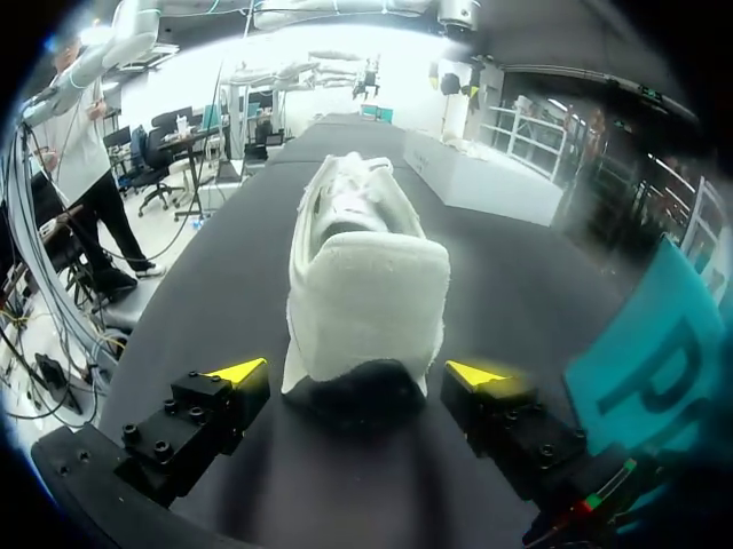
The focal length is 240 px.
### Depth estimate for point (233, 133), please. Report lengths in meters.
About 1.634 m.

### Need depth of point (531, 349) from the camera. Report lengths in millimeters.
Estimated at 175 mm.

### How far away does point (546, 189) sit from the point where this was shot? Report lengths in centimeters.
Looks like 36.5 cm.

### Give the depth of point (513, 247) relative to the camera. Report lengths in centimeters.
Maybe 31.6 cm.

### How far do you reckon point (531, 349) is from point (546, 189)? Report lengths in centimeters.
Around 38.7 cm, point to point.

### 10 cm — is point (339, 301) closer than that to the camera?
Yes.

